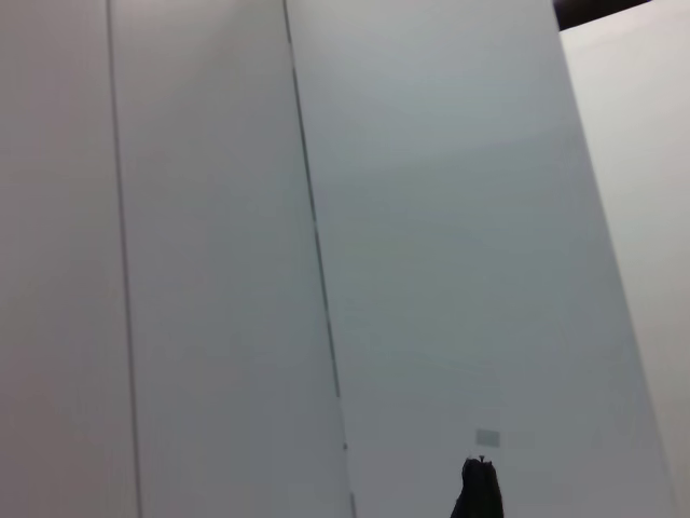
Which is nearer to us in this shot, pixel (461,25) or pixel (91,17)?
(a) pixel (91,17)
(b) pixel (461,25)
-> a
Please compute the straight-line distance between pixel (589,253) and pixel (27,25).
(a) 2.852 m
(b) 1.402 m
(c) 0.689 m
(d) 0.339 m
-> c
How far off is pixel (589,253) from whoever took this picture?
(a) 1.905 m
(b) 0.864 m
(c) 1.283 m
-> b
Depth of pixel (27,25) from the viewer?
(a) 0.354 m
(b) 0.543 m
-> b
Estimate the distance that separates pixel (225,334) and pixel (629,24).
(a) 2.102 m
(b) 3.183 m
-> a
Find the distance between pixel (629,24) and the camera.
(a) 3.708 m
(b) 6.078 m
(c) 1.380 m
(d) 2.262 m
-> d
